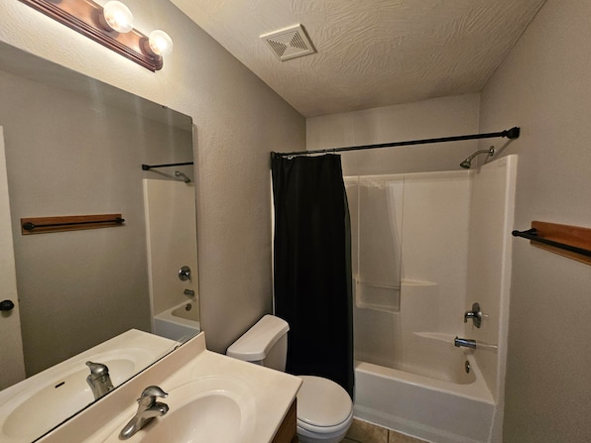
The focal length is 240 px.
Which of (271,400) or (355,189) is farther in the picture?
(355,189)

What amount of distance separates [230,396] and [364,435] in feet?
4.11

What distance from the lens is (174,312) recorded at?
1040mm

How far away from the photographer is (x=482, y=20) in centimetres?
110

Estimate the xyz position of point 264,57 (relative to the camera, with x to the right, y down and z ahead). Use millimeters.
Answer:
(-184, -952, 1364)

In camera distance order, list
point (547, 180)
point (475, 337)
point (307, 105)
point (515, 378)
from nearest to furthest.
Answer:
point (547, 180) < point (515, 378) < point (475, 337) < point (307, 105)

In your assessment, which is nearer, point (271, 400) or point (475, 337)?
point (271, 400)

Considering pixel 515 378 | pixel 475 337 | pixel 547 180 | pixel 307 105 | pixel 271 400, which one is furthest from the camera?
pixel 307 105

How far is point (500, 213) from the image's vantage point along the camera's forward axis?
1.35 metres

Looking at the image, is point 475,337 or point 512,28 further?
point 475,337

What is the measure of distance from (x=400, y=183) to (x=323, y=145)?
0.82m

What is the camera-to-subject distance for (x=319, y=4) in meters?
1.01

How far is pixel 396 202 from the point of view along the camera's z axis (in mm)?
2102

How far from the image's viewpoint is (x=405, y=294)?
2084 millimetres

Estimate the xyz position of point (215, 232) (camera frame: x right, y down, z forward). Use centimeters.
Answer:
(-43, 6, 124)

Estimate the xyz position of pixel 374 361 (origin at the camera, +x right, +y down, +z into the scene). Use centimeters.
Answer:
(71, 127, 214)

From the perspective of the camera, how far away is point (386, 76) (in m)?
1.60

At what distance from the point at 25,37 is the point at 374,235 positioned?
86.8 inches

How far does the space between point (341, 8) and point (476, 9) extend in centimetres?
59

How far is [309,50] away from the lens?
1.28m

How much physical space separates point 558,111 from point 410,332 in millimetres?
1821

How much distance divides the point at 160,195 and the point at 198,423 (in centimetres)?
86

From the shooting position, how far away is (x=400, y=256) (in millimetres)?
2122
